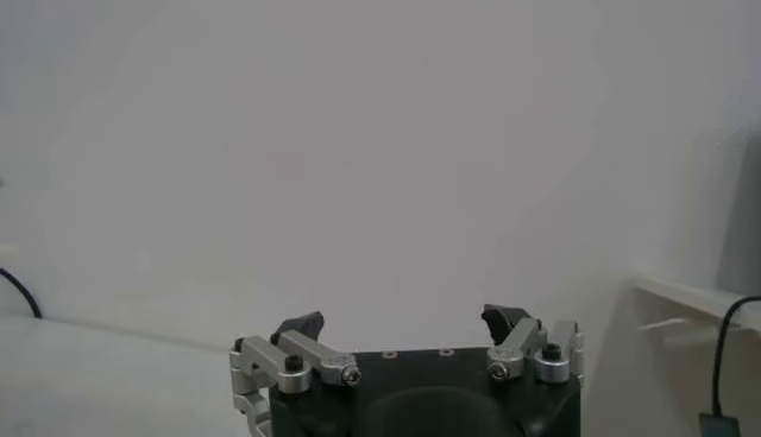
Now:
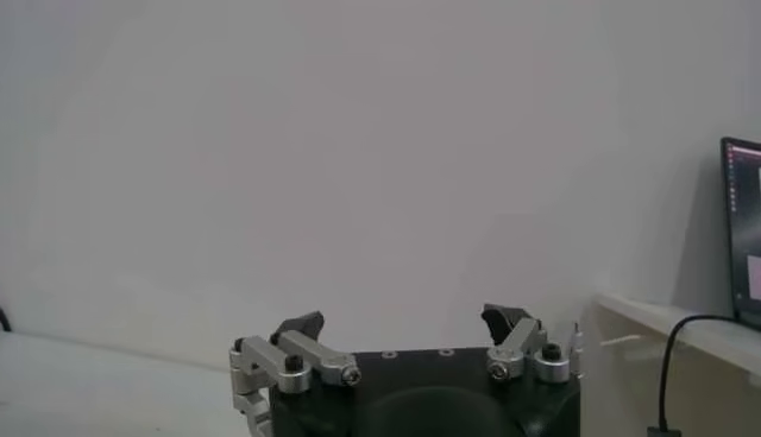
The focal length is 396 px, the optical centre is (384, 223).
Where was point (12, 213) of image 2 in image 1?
[36, 199]
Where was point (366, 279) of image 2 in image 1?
[394, 263]
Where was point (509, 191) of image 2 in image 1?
[542, 170]
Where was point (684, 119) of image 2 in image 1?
[731, 89]
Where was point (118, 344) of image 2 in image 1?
[143, 331]
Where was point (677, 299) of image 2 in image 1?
[721, 280]
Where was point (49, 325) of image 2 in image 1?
[75, 312]
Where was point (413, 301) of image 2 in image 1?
[442, 285]
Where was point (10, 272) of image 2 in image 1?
[36, 259]
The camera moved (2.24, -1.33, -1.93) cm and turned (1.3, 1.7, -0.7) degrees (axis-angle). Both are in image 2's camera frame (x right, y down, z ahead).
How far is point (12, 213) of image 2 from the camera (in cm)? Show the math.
Same point in image 1: (36, 199)
Lens distortion: small
Without the rotation = (36, 199) rotated by (-1.3, -1.7, 0.7) degrees = (15, 203)
Disparity in y = 203 − 213 = -10 px
Pixels from centre = 203 − 223 = -20 px
Depth = (focal length × move down − pixels from centre × move ahead) / disparity = (396 × (-1.33) − (-20) × (-1.93)) / (-10) = (-526.68 − 38.6) / (-10) = -565.28 / (-10) = 56.5 cm
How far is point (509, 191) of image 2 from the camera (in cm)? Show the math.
Same point in image 1: (542, 170)
Lens distortion: small
Without the rotation = (542, 170) rotated by (-1.3, -1.7, 0.7) degrees = (529, 181)
Disparity in x = 529 − 509 = 20 px
Pixels from centre = 529 − 384 = 145 px
Depth = (focal length × move right − pixels from centre × move ahead) / disparity = (396 × 2.24 − 145 × (-1.93)) / 20 = (887.04 − (-279.85)) / 20 = 1166.89 / 20 = 58.3 cm
